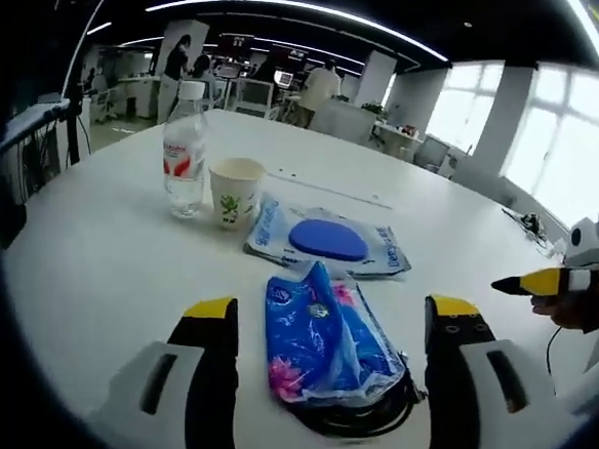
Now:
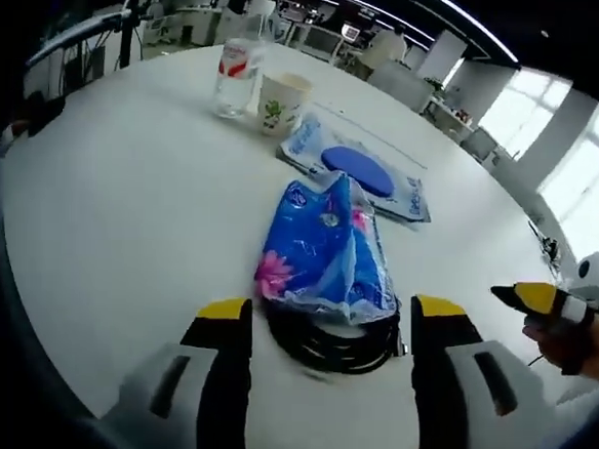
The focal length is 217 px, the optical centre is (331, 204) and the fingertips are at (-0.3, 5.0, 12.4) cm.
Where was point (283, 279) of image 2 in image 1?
[296, 381]
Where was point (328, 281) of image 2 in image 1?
[337, 372]
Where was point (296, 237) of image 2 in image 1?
[293, 337]
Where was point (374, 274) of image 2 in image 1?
[375, 345]
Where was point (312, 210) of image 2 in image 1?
[298, 303]
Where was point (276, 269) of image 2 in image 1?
[286, 374]
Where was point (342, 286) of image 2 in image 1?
[350, 375]
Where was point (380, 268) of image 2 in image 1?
[377, 336]
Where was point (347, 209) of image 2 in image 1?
[331, 297]
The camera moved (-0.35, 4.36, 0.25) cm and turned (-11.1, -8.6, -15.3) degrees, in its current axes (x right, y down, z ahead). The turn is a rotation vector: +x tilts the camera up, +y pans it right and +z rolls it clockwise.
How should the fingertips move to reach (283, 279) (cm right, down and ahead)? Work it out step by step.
Match in image 1: (296, 381)
Lens distortion: too large to triangulate
Depth ~ 14.0 cm
Right of the camera ~ -3.3 cm
Down from the camera ~ 5.2 cm
Offset = (right, down, depth) - fingertips = (-3.3, 5.2, 14.0) - (-0.3, 5.0, 12.4) = (-3.0, 0.2, 1.6) cm
Between the fingers? no
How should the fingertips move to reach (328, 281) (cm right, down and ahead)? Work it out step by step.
Match in image 1: (337, 372)
Lens distortion: too large to triangulate
Depth ~ 14.0 cm
Right of the camera ~ -0.2 cm
Down from the camera ~ 5.2 cm
Offset = (right, down, depth) - fingertips = (-0.2, 5.2, 14.0) - (-0.3, 5.0, 12.4) = (0.1, 0.2, 1.6) cm
Between the fingers? no
